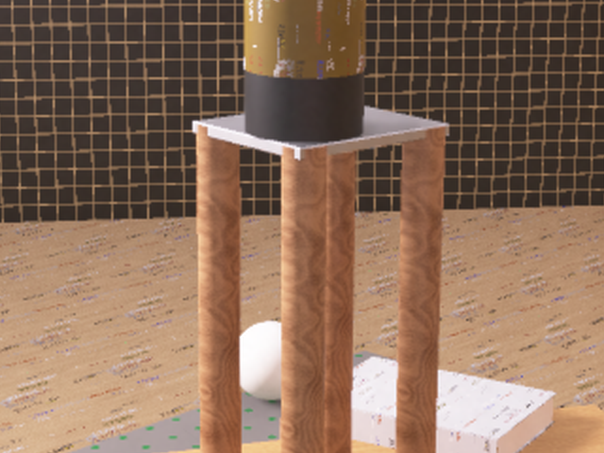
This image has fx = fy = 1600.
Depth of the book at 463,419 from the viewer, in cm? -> Approx. 125.3 cm.
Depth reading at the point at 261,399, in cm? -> Approx. 137.2 cm.
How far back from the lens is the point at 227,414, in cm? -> Approx. 109.0 cm.
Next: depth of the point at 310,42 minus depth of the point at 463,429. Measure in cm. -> Approx. -26.1 cm.
